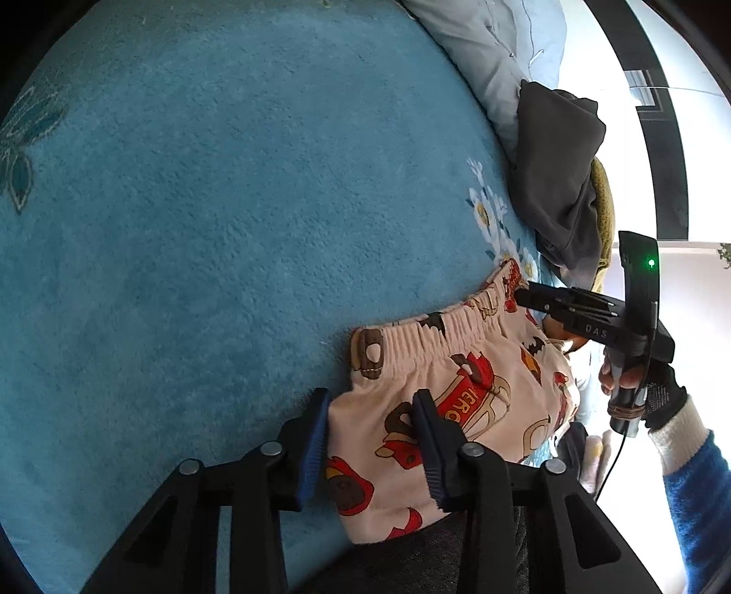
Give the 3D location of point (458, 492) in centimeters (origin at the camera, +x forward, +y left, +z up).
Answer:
(6.2, -2.4, -4.6)

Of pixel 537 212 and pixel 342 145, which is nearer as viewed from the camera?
pixel 342 145

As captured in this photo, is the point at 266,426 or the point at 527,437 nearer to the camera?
the point at 266,426

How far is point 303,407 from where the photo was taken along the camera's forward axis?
0.116 meters

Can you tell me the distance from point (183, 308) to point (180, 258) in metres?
0.018

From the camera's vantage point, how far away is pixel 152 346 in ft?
0.246

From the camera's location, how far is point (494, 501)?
5.2cm

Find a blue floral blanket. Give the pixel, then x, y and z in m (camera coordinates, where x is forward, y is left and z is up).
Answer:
(206, 229), at (0.086, 0.060, 0.033)

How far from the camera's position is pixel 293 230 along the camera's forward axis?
0.109 meters

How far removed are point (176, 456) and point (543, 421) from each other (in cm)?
21.1

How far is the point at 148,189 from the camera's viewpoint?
0.225ft

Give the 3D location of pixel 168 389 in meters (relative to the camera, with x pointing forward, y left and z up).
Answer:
(0.078, 0.070, -0.024)

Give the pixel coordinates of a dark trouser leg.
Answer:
(411, 562)

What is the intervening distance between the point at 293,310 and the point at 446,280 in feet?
0.360

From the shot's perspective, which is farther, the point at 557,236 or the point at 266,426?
the point at 557,236

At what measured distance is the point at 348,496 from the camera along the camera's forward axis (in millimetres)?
97

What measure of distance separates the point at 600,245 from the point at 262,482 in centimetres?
44.6

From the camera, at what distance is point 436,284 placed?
0.172 m

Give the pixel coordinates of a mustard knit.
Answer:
(603, 206)

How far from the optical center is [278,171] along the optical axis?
0.102m
